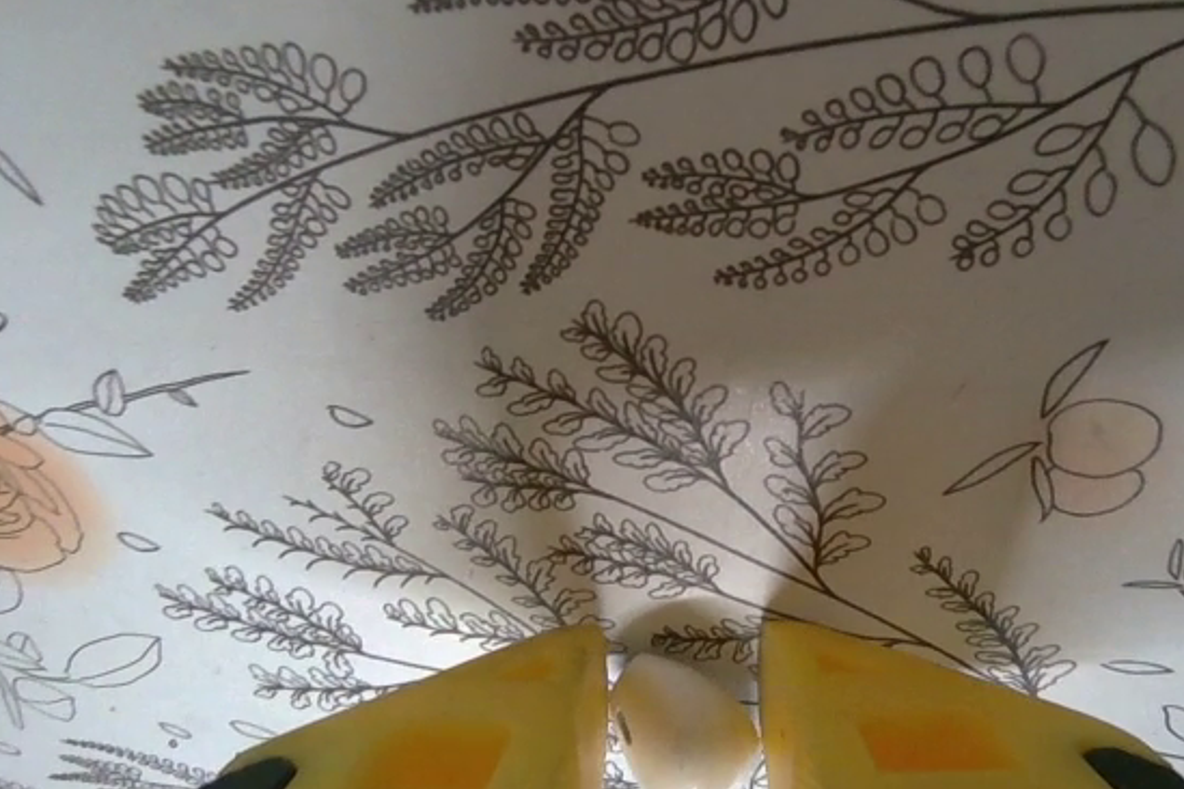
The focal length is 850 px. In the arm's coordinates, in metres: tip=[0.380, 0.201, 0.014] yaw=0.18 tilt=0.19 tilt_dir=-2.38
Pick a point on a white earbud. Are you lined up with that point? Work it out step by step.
White earbud: pixel (680, 734)
Where the gripper would land: (683, 660)
Error right in the image ≈ 0.000 m
Error up in the image ≈ -0.003 m
Image right, in the arm's axes = (cos(yaw), sin(yaw)) = (cos(0.18), sin(0.18)) = (0.984, 0.179)
Image up, in the arm's axes = (-sin(yaw), cos(yaw)) = (-0.179, 0.984)
Move = error right * image right + error up * image up = 0.000 * (0.984, 0.179) + (-0.003) * (-0.179, 0.984) = (0.001, -0.003) m
Goal = tip + move = (0.380, 0.201) + (0.001, -0.003) = (0.381, 0.198) m
Length of the move = sqrt(0.001^2 + (-0.003)^2) = 0.003 m
Lined up (within 0.02 m)? 0.003 < 0.02, so yes
